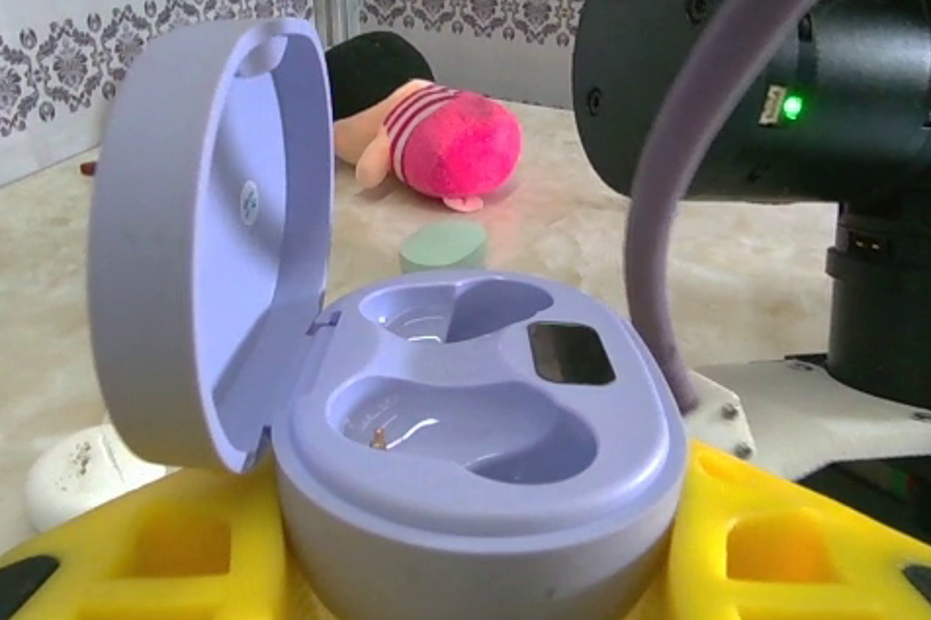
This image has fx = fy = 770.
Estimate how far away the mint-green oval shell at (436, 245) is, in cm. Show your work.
Real span ≈ 4.9 cm
Endpoints: (400, 248), (486, 242)
Span in pixels = √((486 − 400)² + (248 − 242)²) = 86 px
Distance = focal length × real span / span in pixels = 770 × 4.9 / 86 = 43.9 cm
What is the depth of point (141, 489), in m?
0.073
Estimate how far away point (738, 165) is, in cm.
14.0
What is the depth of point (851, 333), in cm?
19.1
